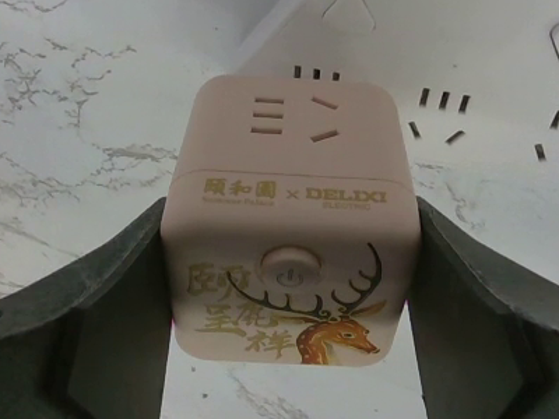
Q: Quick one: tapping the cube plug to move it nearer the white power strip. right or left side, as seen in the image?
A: Left.
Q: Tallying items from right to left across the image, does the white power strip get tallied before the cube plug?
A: Yes.
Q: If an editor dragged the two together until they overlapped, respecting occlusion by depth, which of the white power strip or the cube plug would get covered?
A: The white power strip.
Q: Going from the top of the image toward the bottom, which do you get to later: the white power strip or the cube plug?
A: The cube plug.
